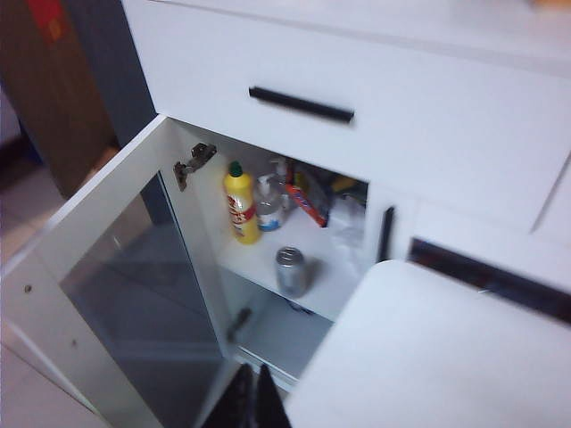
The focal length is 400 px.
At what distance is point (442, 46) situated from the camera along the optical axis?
0.382 meters

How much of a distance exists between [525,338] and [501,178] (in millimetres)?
211

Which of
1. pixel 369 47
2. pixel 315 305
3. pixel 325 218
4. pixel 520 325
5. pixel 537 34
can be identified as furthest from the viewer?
pixel 325 218

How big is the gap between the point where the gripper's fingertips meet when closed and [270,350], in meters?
1.239

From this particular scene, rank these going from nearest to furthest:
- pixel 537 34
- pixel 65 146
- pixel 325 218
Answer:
1. pixel 537 34
2. pixel 325 218
3. pixel 65 146

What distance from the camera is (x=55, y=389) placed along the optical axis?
126.7 cm

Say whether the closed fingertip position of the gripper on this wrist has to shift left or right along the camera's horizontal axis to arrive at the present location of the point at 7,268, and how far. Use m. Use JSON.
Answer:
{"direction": "left", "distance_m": 0.315}

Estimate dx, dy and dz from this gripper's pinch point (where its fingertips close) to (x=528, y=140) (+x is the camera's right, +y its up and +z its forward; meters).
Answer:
(0.236, 0.106, 0.293)

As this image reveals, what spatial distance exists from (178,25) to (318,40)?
0.722 ft

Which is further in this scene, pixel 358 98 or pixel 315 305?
pixel 315 305

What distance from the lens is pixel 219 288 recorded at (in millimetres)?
1056

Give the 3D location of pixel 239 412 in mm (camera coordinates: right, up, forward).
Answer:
(-10, -39, 81)

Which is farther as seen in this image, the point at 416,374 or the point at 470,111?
the point at 416,374

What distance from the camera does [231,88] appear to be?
57.6 cm

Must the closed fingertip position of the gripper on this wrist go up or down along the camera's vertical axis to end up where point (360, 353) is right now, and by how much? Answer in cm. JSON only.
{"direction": "down", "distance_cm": 13.2}

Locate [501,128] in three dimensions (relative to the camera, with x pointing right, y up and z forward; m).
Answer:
(0.206, 0.082, 0.397)

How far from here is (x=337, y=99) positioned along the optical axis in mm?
486

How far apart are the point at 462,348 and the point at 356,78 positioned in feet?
1.124

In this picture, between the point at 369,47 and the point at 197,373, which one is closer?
the point at 369,47

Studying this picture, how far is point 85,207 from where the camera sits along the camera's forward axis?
0.554 m

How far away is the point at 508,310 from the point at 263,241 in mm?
611

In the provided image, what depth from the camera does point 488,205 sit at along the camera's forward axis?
1.503 ft

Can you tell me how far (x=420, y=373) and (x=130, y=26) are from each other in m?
0.627

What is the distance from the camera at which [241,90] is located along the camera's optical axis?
0.567m

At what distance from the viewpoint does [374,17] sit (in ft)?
1.357

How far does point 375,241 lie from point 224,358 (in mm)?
793

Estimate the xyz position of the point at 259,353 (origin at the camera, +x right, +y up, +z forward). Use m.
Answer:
(-0.098, -0.438, 1.265)
